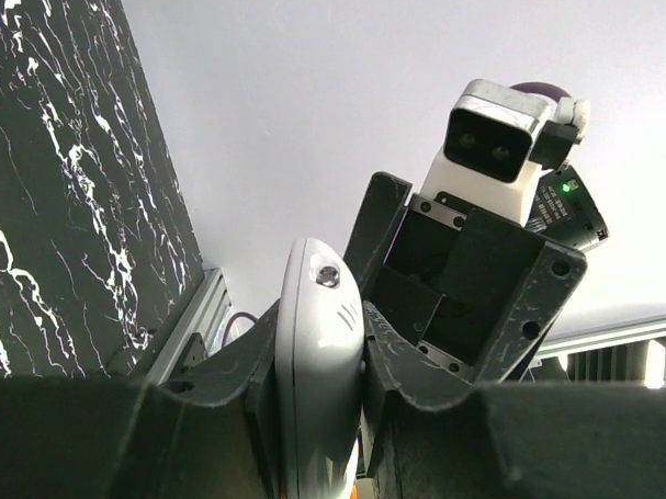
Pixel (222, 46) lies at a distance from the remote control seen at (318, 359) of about 67.5 cm.
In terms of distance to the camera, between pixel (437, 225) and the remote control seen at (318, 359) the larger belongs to pixel (437, 225).
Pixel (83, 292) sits 36.5 cm from the camera.
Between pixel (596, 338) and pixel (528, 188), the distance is 78.0 cm.
